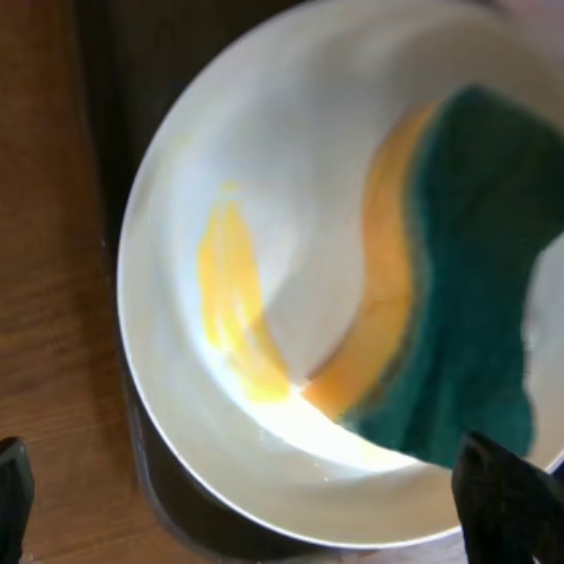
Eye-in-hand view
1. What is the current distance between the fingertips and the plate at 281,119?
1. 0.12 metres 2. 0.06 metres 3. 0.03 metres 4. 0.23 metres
1
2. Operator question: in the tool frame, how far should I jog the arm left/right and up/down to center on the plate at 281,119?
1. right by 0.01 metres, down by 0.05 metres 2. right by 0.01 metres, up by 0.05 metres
2
